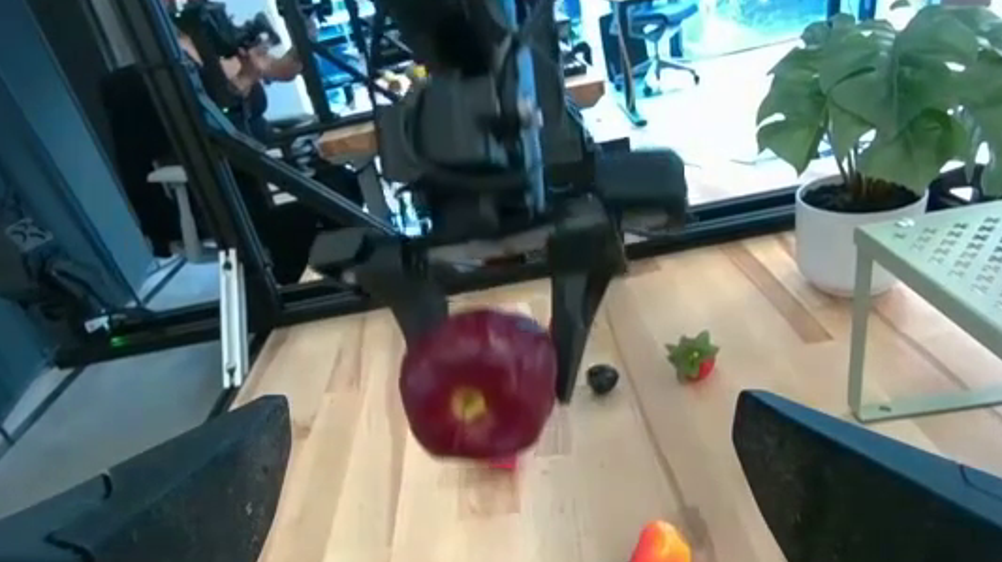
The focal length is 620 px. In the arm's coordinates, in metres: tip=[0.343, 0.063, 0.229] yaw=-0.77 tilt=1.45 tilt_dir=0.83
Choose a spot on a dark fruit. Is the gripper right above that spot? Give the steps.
Dark fruit: at (480, 365)
Where the gripper would land: below the image
Offset right in the image ≈ -0.020 m
Offset up in the image ≈ 0.109 m
Image right, in the arm's axes = (cos(yaw), sin(yaw)) = (cos(-0.77), sin(-0.77)) = (0.718, -0.696)
Image up, in the arm's axes = (-sin(yaw), cos(yaw)) = (0.696, 0.718)
Move = offset right × image right + offset up × image up = -0.020 × (0.718, -0.696) + 0.109 × (0.696, 0.718) = (0.062, 0.092) m
Target = tip + move = (0.343, 0.063) + (0.062, 0.092) = (0.405, 0.155) m
Distance to move = √(0.062² + 0.092²) = 0.111 m
Lined up (within 0.02 m)? 0.111 ≥ 0.02, so no
